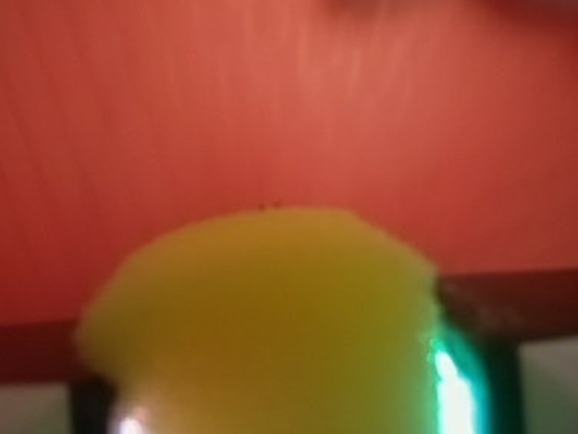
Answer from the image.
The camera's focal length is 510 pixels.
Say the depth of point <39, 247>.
Maybe 10.9 centimeters.
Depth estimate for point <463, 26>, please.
It's 11.0 centimeters away.
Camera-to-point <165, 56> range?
That's 10.7 centimeters.
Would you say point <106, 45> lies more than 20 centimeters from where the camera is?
nope
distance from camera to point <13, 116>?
It's 10.6 centimeters away.
